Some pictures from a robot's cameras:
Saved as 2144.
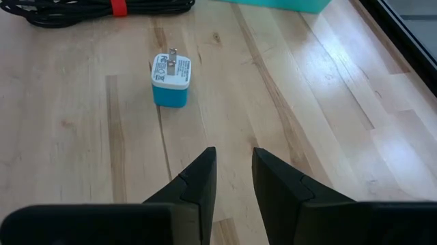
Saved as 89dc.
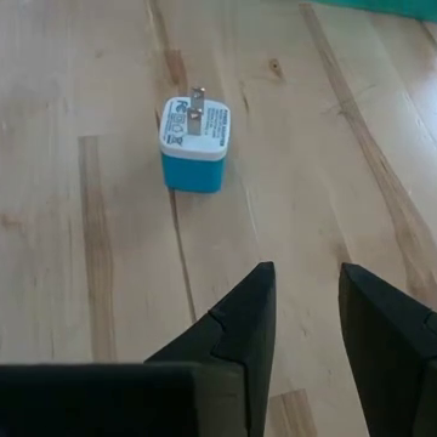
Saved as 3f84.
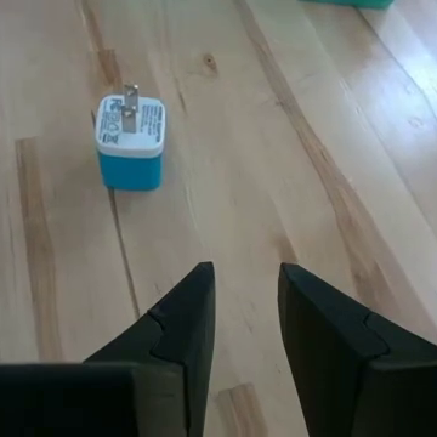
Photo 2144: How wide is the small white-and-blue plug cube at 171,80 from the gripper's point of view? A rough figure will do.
Approx. 3 centimetres.
